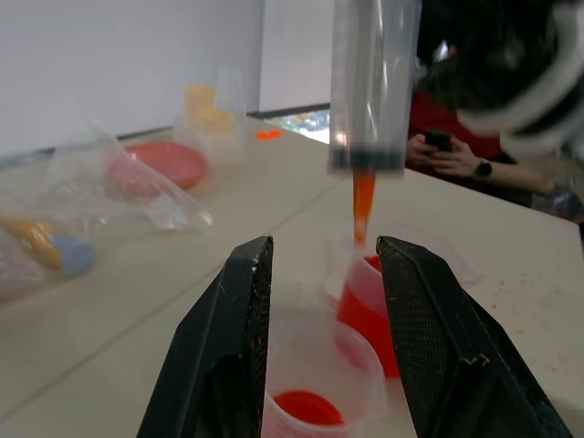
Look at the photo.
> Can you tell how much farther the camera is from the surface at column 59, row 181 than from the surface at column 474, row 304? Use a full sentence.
The extra depth of the surface at column 59, row 181 over the surface at column 474, row 304 is 37.1 centimetres.
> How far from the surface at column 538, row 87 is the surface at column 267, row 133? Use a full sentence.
The real-world distance between the surface at column 267, row 133 and the surface at column 538, row 87 is approximately 66.8 centimetres.
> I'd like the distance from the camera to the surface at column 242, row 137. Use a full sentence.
As far as I can tell, the surface at column 242, row 137 is 61.5 centimetres from the camera.
